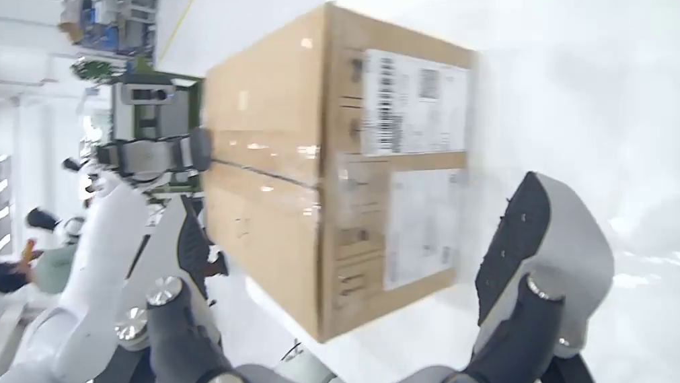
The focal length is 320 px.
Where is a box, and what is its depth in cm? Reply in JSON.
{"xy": [397, 138], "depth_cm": 25.2}
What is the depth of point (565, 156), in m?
0.24
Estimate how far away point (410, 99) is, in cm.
25.5
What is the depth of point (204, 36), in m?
3.43
